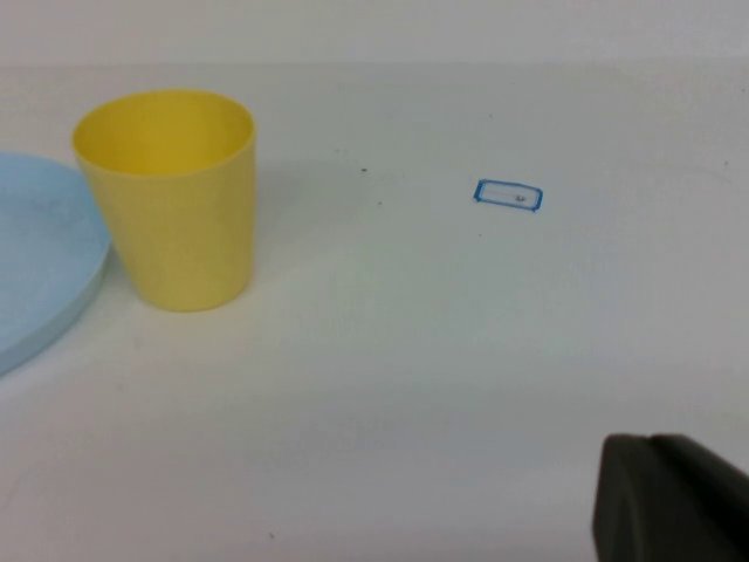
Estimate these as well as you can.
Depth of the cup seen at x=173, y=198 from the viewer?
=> Estimated at 29.3 cm.
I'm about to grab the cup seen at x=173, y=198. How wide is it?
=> 6.6 cm
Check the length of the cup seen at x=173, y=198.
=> I'd put the cup seen at x=173, y=198 at 10.2 cm.
